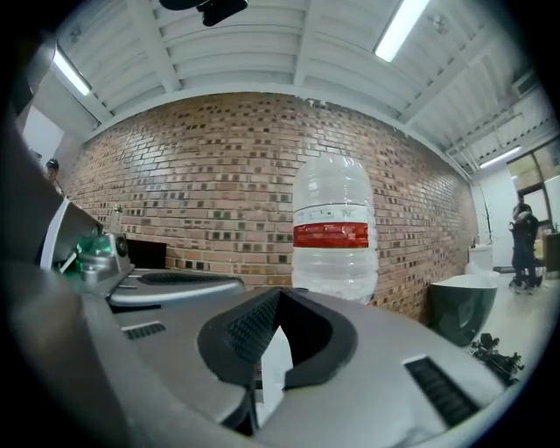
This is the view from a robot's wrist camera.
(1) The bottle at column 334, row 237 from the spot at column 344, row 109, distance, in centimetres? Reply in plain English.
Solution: From the bottle at column 334, row 237 to the spot at column 344, row 109 it is 151.5cm.
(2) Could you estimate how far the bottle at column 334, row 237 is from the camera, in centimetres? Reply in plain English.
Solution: The bottle at column 334, row 237 appears at a camera distance of 26.7cm.
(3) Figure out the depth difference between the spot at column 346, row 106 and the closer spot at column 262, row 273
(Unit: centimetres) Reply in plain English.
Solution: Depth-wise, the spot at column 346, row 106 exceeds the spot at column 262, row 273 by 35.6cm.
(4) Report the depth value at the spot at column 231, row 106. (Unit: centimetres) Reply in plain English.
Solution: By my estimate, the spot at column 231, row 106 is 89.6cm from the camera.
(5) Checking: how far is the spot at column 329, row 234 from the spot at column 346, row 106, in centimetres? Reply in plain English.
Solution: From the spot at column 329, row 234 to the spot at column 346, row 106 it is 160.1cm.
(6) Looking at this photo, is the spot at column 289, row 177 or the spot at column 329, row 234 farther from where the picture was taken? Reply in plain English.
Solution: Comparing how far the spot at column 289, row 177 and the spot at column 329, row 234 are from the camera, the farther is the spot at column 289, row 177.
